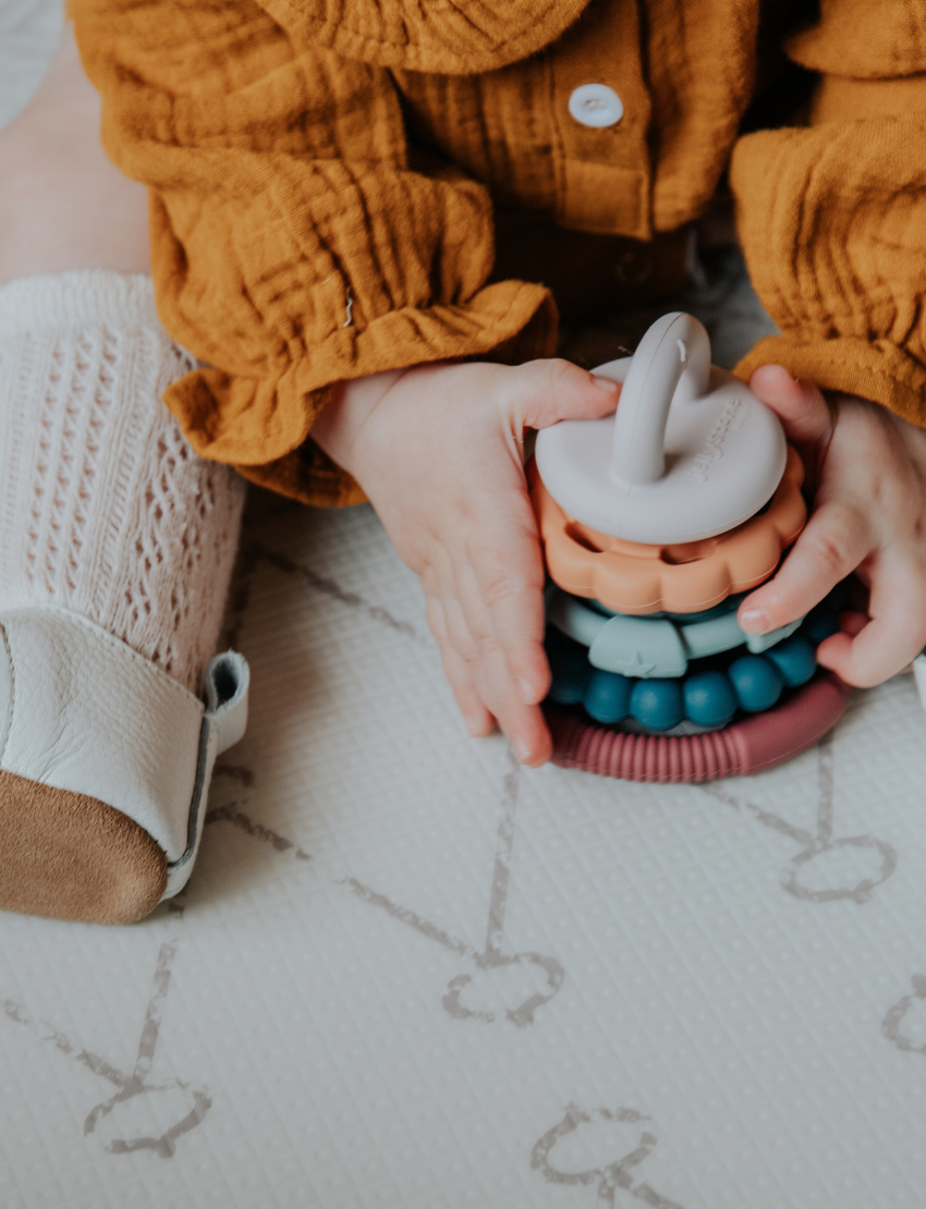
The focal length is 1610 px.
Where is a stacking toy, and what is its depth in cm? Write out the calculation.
Pixel: (673, 573)
Edge pixels: (655, 322), (692, 780)
Size in pixels = √((692 - 655)² + (780 - 322)²) = 459 px
True size ≈ 12.4 cm
Depth = focal length × true size / size in pixels = 1610 × 12.4 / 459 = 43.5 cm
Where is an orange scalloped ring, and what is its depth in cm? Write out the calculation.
Pixel: (670, 563)
Edge pixels: (547, 566), (795, 537)
Size in pixels = √((795 - 547)² + (566 - 537)²) = 250 px
True size ≈ 6.7 cm
Depth = focal length × true size / size in pixels = 1610 × 6.7 / 250 = 43.1 cm
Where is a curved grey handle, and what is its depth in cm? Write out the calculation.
Pixel: (658, 393)
Edge pixels: (623, 481), (687, 315)
Size in pixels = √((687 - 623)² + (481 - 315)²) = 178 px
True size ≈ 4.5 cm
Depth = focal length × true size / size in pixels = 1610 × 4.5 / 178 = 40.7 cm
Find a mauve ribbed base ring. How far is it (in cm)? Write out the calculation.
Pixel: (702, 748)
Edge pixels: (553, 758), (841, 715)
Size in pixels = √((841 - 553)² + (758 - 715)²) = 291 px
True size ≈ 8.4 cm
Depth = focal length × true size / size in pixels = 1610 × 8.4 / 291 = 46.5 cm
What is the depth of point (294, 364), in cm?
47.2
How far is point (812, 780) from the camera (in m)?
0.476
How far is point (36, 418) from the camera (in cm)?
48.1
